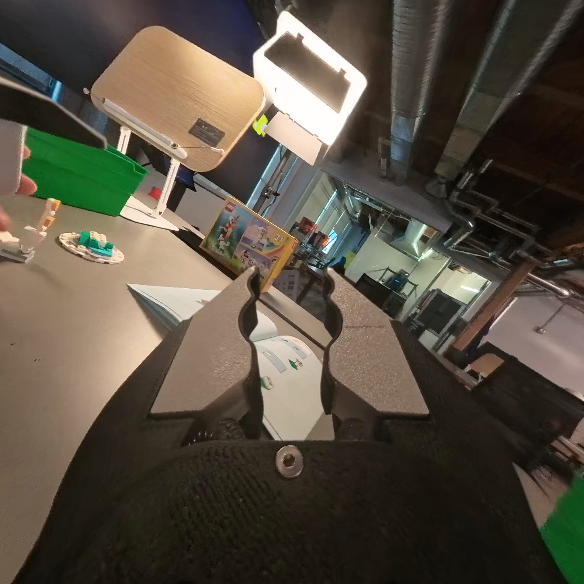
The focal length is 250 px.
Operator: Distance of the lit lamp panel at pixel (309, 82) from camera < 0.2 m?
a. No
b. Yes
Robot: a.
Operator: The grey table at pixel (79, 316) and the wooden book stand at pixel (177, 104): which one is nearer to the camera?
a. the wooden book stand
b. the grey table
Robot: b.
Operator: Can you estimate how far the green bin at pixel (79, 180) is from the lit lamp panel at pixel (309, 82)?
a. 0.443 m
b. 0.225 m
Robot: a.
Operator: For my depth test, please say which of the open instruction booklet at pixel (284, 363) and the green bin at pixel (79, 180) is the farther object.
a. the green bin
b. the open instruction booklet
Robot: a.
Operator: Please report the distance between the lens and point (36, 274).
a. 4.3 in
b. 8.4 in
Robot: b.
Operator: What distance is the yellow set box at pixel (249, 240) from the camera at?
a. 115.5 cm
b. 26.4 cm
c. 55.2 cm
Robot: c.
